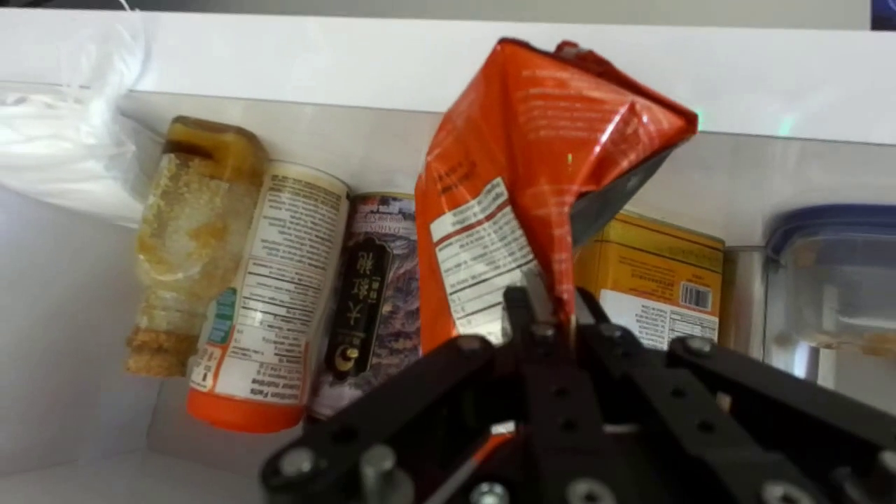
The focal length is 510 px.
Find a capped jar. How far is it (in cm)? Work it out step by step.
Location: (273, 287)
Opposite edges: (231, 287), (329, 317)
Size in the image = sqrt((329 - 231)^2 + (317 - 287)^2) = 102 px
Physical size: about 5.9 cm
Distance = focal length * physical size / size in the image = 510 * 5.9 / 102 = 29.5 cm
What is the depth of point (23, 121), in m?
0.241
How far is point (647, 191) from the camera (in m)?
0.232
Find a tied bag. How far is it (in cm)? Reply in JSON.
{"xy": [64, 153], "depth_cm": 23.9}
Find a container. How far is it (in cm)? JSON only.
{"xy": [836, 280], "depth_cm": 23.0}
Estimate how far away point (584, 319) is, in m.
0.139
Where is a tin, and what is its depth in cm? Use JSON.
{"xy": [378, 308], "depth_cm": 30.8}
